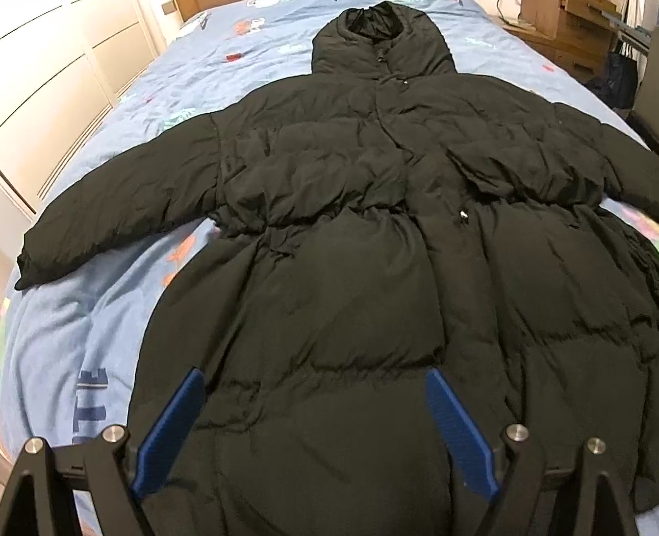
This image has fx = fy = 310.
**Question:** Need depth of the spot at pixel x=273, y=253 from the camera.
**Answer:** The depth is 10.4 in.

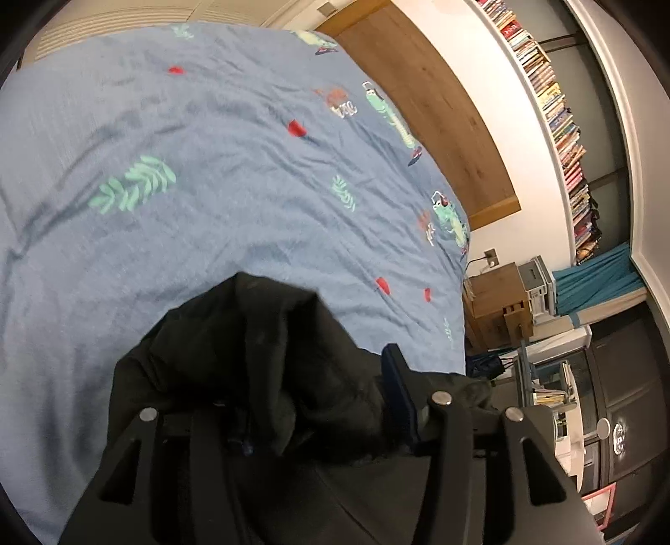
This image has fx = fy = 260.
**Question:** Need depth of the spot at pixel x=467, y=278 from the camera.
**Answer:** The depth is 68.8 in.

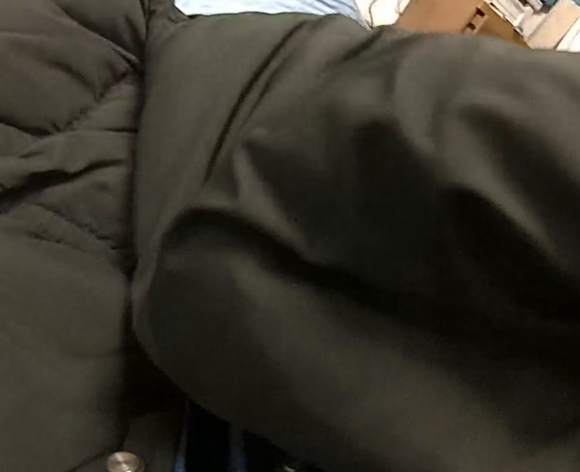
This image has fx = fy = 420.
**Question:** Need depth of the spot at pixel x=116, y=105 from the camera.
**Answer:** The depth is 5.8 in.

